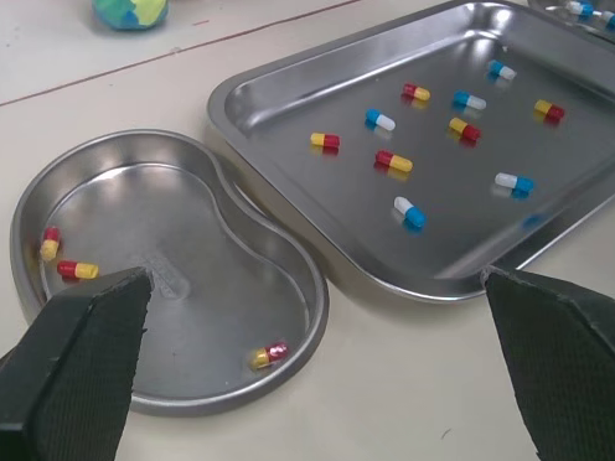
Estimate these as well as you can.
Check whether the distance from the camera to the point at [528, 373] is below 5 centimetres.
No.
the point at [547, 130] or the point at [141, 290] nearer to camera
The point at [141, 290].
Determine whether the point at [456, 17] is positioned at a distance of less than 60 centimetres from the camera.
Yes.
